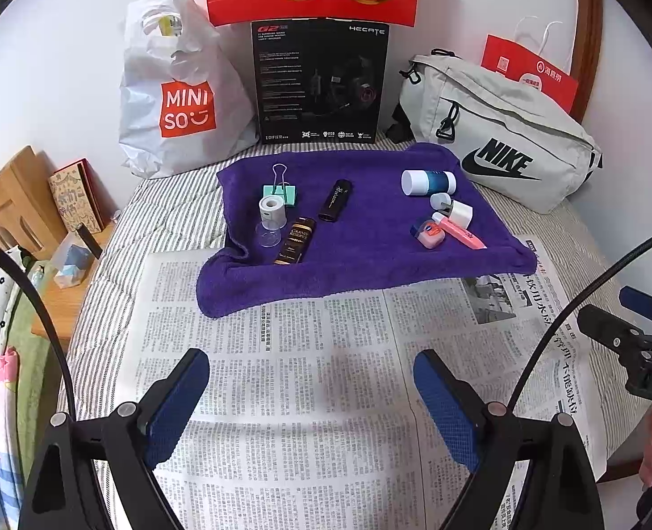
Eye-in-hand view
Q: Not the pixel distance, the real one: how far is the newspaper at (316,413) from the spot at (508,151)?
1. 0.222 m
2. 0.448 m
A: 2. 0.448 m
Q: need distance the spot at (369,308) to the spot at (498,83)
1. 0.233 m
2. 0.423 m
A: 2. 0.423 m
Q: Report the depth value at the spot at (243,450).
1. 0.282 m
2. 0.169 m
A: 2. 0.169 m
Q: The newspaper at (316,413) or the spot at (437,345), which one's closer?
1. the spot at (437,345)
2. the newspaper at (316,413)
A: 2. the newspaper at (316,413)
Q: Which one is closer up, the spot at (369,308) or the spot at (508,151)?
1. the spot at (508,151)
2. the spot at (369,308)
A: 2. the spot at (369,308)
Q: Camera distance of the spot at (498,83)?
1. 0.530 m
2. 0.106 m
3. 0.181 m
4. 0.310 m
A: 4. 0.310 m
Q: How far from the camera would you say the spot at (307,75) is?
1. 0.122 m
2. 0.071 m
3. 0.358 m
4. 0.209 m
A: 3. 0.358 m
